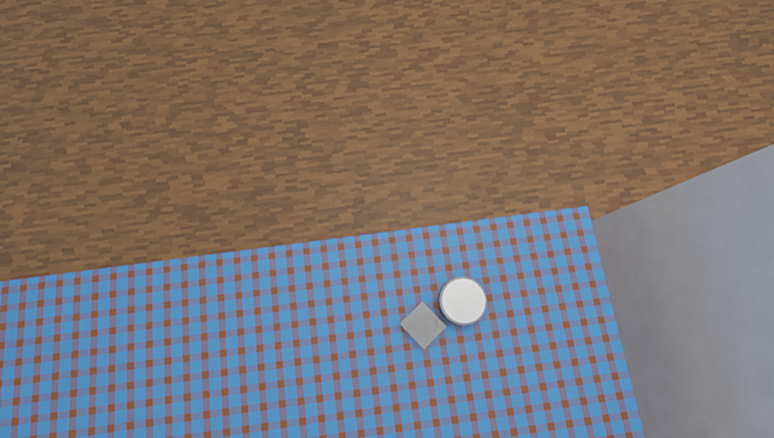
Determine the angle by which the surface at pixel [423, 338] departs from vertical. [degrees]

about 89°

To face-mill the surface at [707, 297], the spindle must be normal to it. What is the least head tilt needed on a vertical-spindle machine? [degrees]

about 90°

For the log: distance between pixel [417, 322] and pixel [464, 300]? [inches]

about 3.6 inches

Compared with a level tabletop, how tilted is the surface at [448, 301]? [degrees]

about 0°

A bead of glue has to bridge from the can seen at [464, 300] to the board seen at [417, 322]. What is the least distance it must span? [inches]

about 0.4 inches

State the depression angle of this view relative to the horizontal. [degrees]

about 77°

